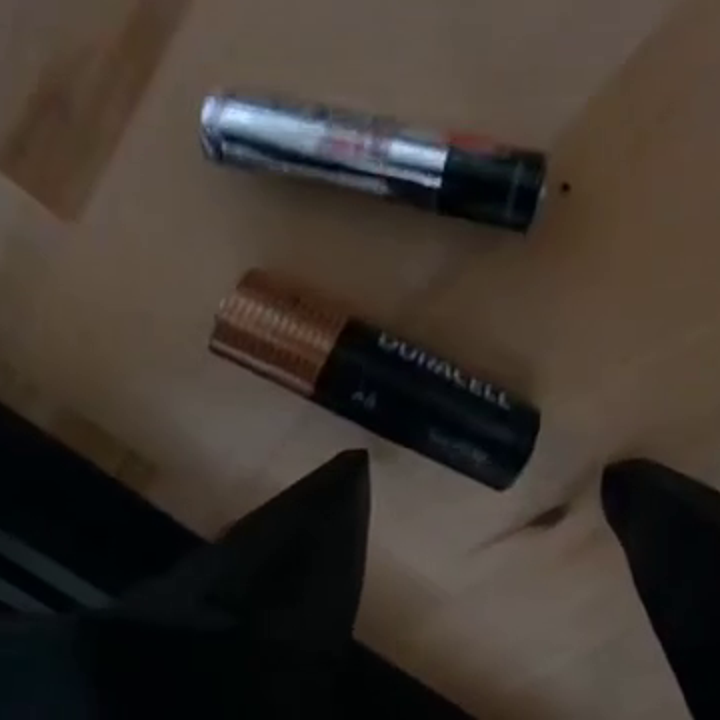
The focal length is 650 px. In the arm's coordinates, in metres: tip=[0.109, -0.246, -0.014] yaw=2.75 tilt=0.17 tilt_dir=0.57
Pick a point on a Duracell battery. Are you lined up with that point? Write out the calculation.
Duracell battery: at (341, 361)
Where the gripper would land: (492, 479)
Gap right in the picture ≈ -0.020 m
Gap up in the picture ≈ 0.028 m
Picture right, in the arm's axes = (cos(yaw), sin(yaw)) = (cos(2.75), sin(2.75)) = (-0.924, 0.382)
Picture up, in the arm's axes = (-sin(yaw), cos(yaw)) = (-0.382, -0.924)
Move = gap right × picture right + gap up × picture up = -0.020 × (-0.924, 0.382) + 0.028 × (-0.382, -0.924) = (0.008, -0.034) m
Goal = tip + move = (0.109, -0.246) + (0.008, -0.034) = (0.117, -0.280) m
Distance to move = √(0.008² + (-0.034)²) = 0.035 m
Lined up (within 0.02 m)? 0.035 ≥ 0.02, so no
